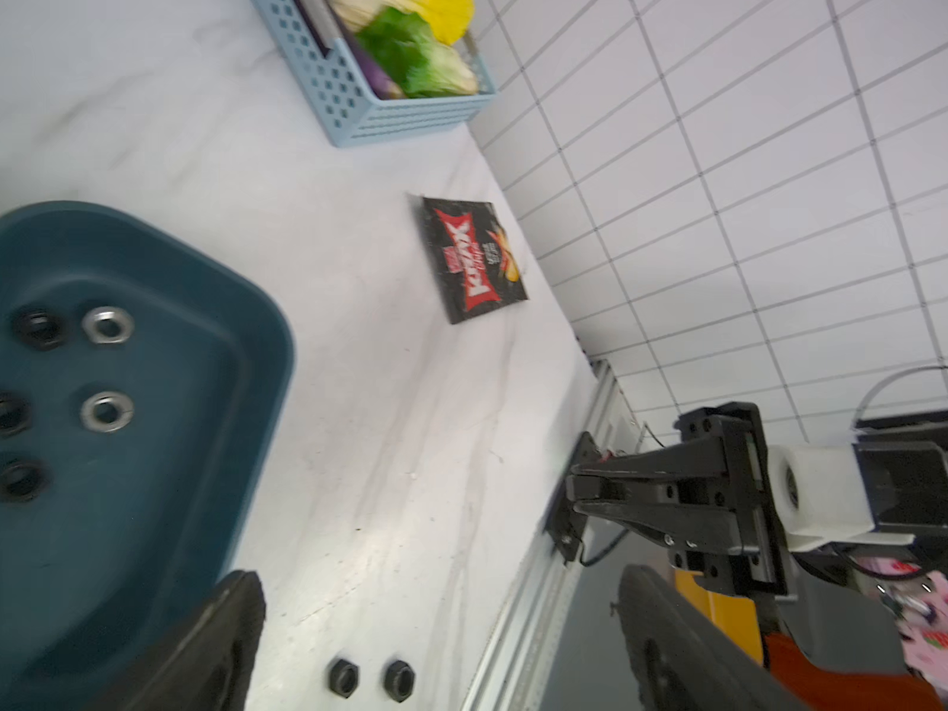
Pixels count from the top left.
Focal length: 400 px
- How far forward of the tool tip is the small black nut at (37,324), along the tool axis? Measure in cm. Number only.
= 15.9
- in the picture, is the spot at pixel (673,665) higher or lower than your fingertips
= lower
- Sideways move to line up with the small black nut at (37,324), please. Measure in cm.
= left 23.5
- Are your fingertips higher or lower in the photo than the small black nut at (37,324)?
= lower
